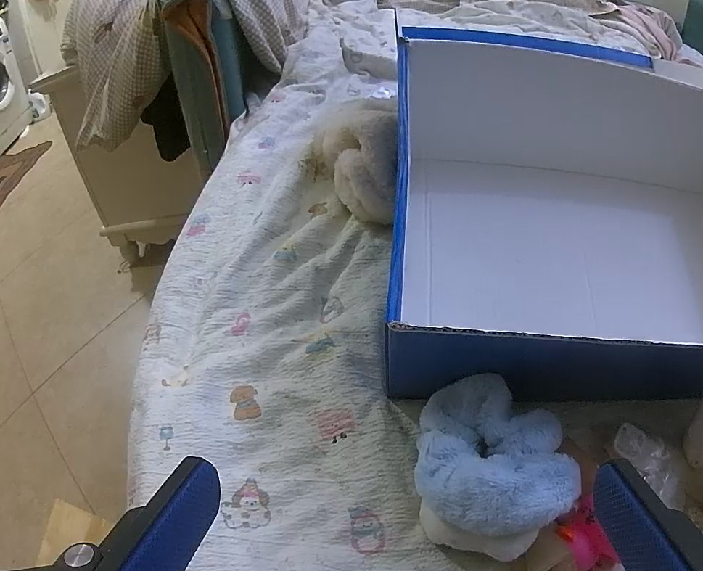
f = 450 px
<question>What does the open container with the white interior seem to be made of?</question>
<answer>It seems to be made of cardboard.</answer>
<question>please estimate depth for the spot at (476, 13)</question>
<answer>0.93 m from the camera.</answer>
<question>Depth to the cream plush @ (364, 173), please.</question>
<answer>That's 0.36 m.</answer>
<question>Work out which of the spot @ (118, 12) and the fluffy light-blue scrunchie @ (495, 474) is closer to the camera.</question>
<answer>The fluffy light-blue scrunchie is nearer.</answer>
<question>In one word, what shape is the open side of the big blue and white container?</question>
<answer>Rectangular</answer>
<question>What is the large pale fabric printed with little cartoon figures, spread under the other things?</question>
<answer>A bed sheet or cover</answer>
